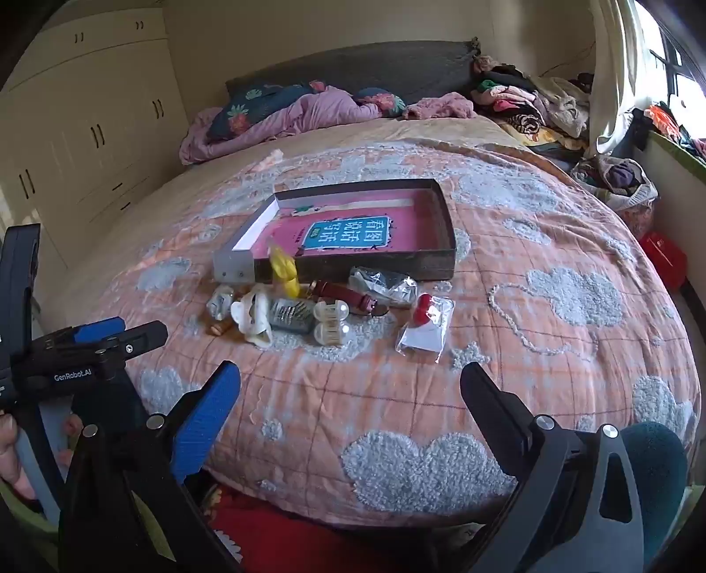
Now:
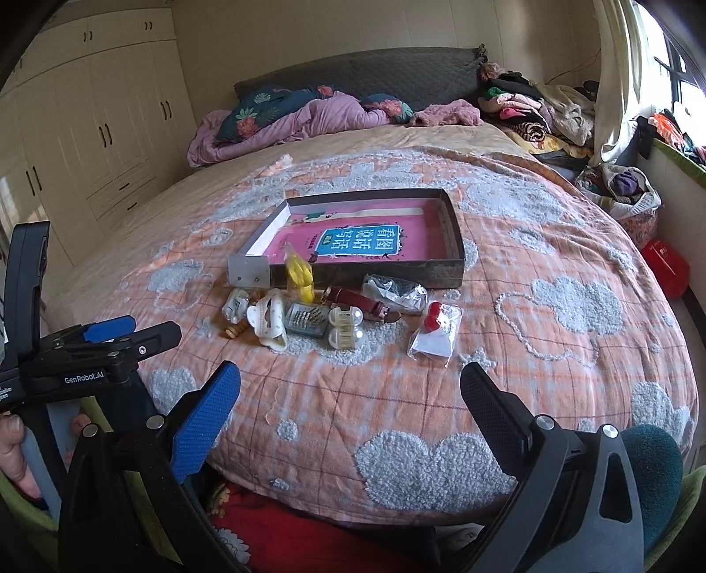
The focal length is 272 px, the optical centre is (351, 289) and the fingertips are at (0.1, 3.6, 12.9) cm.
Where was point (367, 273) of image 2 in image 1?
[354, 266]
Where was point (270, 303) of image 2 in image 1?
[254, 299]
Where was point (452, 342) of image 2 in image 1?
[443, 336]
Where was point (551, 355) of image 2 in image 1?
[549, 348]
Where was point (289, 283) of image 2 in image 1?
[274, 278]
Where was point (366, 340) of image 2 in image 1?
[354, 335]
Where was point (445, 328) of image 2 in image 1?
[436, 322]
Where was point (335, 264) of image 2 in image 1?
[321, 257]
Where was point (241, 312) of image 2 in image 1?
[225, 309]
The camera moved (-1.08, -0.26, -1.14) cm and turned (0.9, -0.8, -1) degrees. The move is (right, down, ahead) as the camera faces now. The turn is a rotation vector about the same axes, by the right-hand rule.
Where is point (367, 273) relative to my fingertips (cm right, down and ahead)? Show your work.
Same point in image 1: (354, 266)
Lens distortion: small
Without the rotation = (354, 266) rotated by (-0.9, 0.8, 1) degrees = (358, 270)
Parallax in x = 358 − 367 = -9 px, too small to triangulate
Estimated depth ≈ 30.6 cm
Right of the camera = (x − centre x) × depth / focal length = (367 − 351) × 30.6 / 272 = 1.8 cm
Down from the camera = (y − centre y) × depth / focal length = (273 − 289) × 30.6 / 272 = -1.8 cm
From the fingertips = (right, down, depth) − fingertips = (1.8, -1.8, 30.6) − (0.1, 3.6, 12.9) = (1.7, -5.4, 17.7) cm
Between the fingers? no
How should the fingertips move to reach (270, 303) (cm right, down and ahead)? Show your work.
Same point in image 1: (254, 299)
Lens distortion: too large to triangulate
Estimated depth ≈ 30.8 cm
Right of the camera ≈ -9.4 cm
Down from the camera ≈ 1.7 cm
From the fingertips = (right, down, depth) − fingertips = (-9.4, 1.7, 30.8) − (0.1, 3.6, 12.9) = (-9.5, -1.9, 17.9) cm
Between the fingers? no
